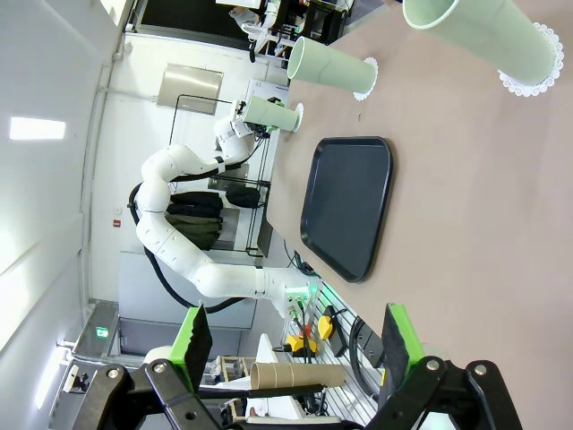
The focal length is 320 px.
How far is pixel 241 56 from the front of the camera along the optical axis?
12.943 feet

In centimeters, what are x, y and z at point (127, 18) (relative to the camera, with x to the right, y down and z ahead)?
(-212.9, -274.4, 327.6)

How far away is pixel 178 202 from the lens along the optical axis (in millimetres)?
3959

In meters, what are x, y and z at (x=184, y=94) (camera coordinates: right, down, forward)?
(-1.362, -1.727, 3.867)

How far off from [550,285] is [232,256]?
4.386 meters

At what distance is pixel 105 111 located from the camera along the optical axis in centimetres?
359.2

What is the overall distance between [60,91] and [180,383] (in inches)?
137.63

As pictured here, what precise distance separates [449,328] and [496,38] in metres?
0.323

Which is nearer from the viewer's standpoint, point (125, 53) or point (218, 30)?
point (125, 53)

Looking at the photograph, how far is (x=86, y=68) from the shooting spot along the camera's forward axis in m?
2.815

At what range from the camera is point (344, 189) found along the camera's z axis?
660mm

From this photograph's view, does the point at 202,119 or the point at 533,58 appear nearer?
the point at 533,58

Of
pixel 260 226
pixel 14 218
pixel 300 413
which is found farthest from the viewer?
pixel 260 226

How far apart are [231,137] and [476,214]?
977 millimetres

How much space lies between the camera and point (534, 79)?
242 mm

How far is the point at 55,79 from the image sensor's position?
89.42 inches

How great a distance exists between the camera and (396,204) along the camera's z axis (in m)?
0.491

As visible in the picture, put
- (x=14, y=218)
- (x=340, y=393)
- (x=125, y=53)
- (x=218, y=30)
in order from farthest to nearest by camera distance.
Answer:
(x=218, y=30), (x=125, y=53), (x=14, y=218), (x=340, y=393)

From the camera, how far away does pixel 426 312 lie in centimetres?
39.6

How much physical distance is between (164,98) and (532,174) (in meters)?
4.311

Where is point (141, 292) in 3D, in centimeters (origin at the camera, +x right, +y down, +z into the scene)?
(-203.0, 91.3, 407.8)

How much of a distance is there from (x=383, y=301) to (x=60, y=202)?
3640 millimetres

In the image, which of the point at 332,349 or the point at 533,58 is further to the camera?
the point at 332,349
